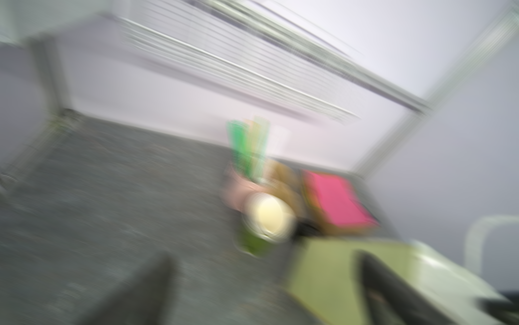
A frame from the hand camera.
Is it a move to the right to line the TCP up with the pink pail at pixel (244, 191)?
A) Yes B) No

B

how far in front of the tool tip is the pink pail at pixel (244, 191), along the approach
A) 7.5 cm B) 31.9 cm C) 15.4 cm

B

